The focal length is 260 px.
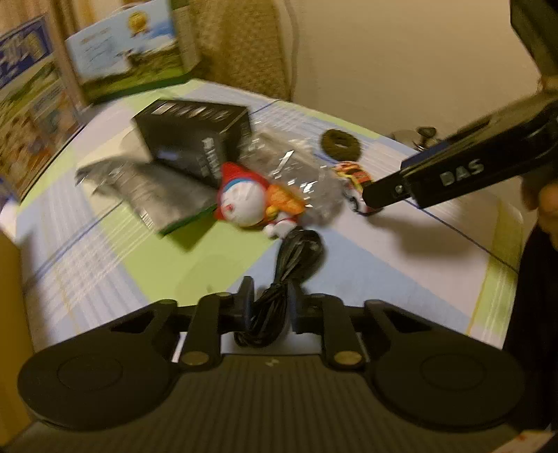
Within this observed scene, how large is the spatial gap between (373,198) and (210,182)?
0.489 feet

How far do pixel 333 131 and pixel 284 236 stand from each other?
15.1cm

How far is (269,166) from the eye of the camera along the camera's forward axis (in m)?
0.196

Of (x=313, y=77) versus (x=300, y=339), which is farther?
(x=313, y=77)

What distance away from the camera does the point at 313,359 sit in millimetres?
61

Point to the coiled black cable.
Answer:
(286, 275)

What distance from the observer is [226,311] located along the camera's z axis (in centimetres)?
10.0

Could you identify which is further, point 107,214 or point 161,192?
point 107,214

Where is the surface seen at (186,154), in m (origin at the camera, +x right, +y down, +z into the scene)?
(-0.081, -0.062, 0.230)

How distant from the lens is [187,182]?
9.35 inches

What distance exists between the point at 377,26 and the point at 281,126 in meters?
0.564

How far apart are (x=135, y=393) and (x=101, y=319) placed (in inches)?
7.06

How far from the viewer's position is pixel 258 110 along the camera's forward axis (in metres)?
0.358

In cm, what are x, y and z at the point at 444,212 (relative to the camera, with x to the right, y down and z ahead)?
(16.7, -0.8, 21.4)

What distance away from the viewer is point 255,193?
0.195 metres

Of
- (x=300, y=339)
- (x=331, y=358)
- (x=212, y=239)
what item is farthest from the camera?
(x=212, y=239)

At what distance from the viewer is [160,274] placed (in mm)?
200

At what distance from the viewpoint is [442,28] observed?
0.422 meters
